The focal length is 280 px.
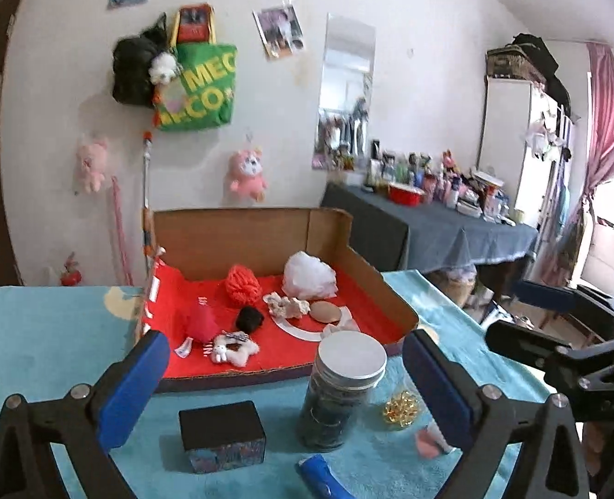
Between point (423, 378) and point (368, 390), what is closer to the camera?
point (423, 378)

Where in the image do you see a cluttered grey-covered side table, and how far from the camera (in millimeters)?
[446, 231], 988 millimeters

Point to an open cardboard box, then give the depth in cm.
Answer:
[239, 235], 49.3 cm

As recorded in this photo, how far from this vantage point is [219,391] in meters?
0.290

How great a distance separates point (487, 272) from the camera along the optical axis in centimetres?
163.0

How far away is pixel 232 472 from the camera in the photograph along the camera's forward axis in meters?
0.200

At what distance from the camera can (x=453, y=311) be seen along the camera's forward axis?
507 millimetres

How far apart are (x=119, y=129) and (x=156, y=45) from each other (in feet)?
1.431

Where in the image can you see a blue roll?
(326, 482)

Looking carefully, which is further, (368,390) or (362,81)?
(362,81)

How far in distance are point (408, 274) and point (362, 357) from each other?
18.87 inches

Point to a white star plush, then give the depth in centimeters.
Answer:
[234, 346], 35.1 centimeters

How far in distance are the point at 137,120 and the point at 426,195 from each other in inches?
56.21

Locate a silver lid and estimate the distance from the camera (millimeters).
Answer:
(351, 356), 210 millimeters

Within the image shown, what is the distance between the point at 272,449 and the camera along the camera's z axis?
0.232 meters

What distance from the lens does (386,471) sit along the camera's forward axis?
21.5 cm

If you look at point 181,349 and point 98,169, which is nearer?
point 181,349

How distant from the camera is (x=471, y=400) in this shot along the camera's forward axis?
0.063 metres

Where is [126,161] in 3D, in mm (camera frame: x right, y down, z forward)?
(-832, -416, 1079)

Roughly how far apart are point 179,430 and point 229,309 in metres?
0.226

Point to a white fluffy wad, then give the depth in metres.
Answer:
(310, 277), 0.470 metres

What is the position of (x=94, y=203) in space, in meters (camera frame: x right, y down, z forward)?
(-1.038, -0.230, 1.088)

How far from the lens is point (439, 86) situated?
4.751 ft
